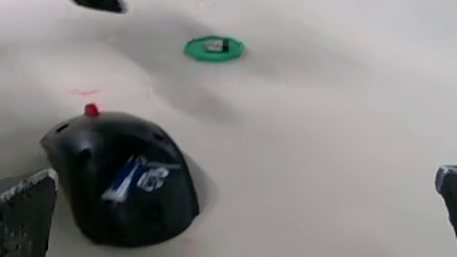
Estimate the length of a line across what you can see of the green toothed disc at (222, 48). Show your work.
True size ≈ 4.7 cm
Endpoints: (185, 48), (244, 48)
Size in pixels = 244 − 185 = 59 px
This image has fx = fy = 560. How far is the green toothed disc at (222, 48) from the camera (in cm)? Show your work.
Distance from the camera = focal length × true size / size in pixels = 560 × 4.7 / 59 = 44.6 cm
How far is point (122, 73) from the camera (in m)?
0.419
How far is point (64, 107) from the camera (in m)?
0.370
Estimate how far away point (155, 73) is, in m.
0.418
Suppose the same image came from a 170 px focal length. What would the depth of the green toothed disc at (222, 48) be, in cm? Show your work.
Distance from the camera = focal length × true size / size in pixels = 170 × 4.7 / 59 = 13.5 cm
